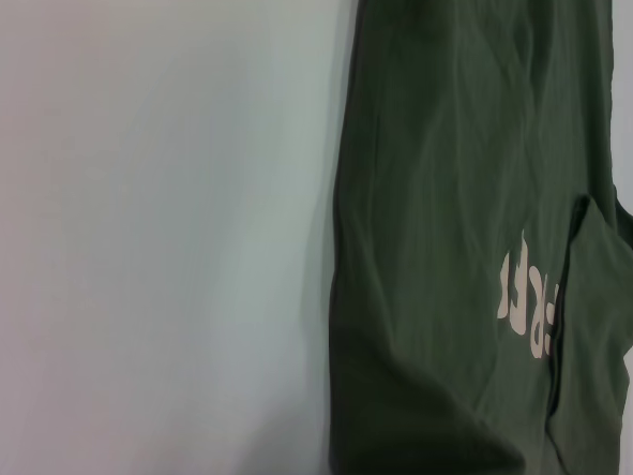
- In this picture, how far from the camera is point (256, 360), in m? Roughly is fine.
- 0.16m
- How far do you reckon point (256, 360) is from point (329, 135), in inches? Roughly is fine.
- 3in
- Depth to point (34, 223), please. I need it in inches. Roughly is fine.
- 4in
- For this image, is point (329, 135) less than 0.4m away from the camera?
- yes
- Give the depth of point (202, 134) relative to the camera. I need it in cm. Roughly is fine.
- 14cm
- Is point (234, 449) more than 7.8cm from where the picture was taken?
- yes
